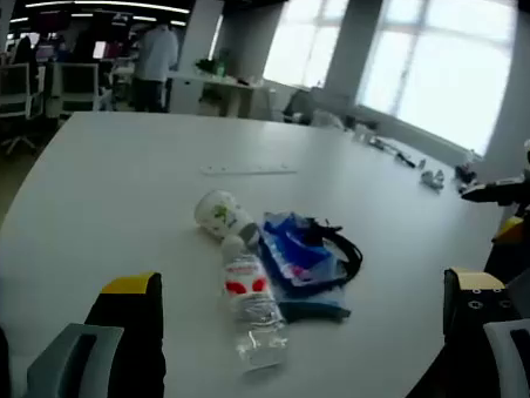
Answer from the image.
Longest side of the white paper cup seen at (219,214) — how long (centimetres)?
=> In real life, the white paper cup seen at (219,214) is about 9.5 cm long.
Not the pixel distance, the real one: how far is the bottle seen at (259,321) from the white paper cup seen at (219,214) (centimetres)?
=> The Euclidean distance from the bottle seen at (259,321) to the white paper cup seen at (219,214) measures 18.1 cm.
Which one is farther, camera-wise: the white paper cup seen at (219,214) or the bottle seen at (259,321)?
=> Looking at the white paper cup seen at (219,214) and the bottle seen at (259,321), the one further back is the white paper cup.
